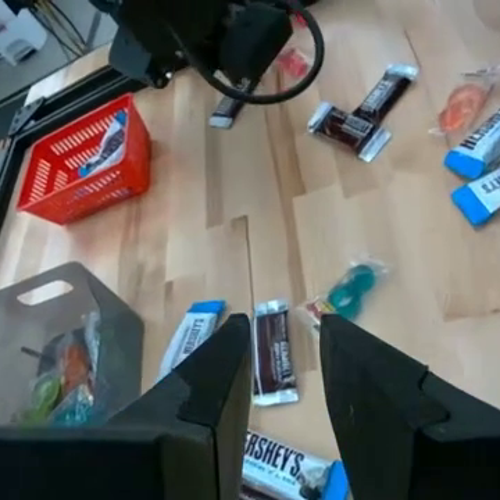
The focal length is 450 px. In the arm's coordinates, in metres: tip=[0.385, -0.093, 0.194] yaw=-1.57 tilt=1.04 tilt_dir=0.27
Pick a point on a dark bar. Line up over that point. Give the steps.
Dark bar: pixel (274, 352)
Where the gripper would land: (409, 475)
Gap right in the image ≈ -0.075 m
Gap up in the image ≈ 0.084 m
Image right, in the arm's axes = (cos(yaw), sin(yaw)) = (cos(-1.57), sin(-1.57)) = (0.001, -1.000)
Image up, in the arm's axes = (-sin(yaw), cos(yaw)) = (1.000, 0.001)
Move = gap right * image right + gap up * image up = -0.075 * (0.001, -1.000) + 0.084 * (1.000, 0.001) = (0.084, 0.075) m
Goal = tip + move = (0.385, -0.093) + (0.084, 0.075) = (0.469, -0.018) m
Distance to move = sqrt(0.084^2 + 0.075^2) = 0.113 m
Already lined up (within 0.02 m)? 0.113 >= 0.02, so no
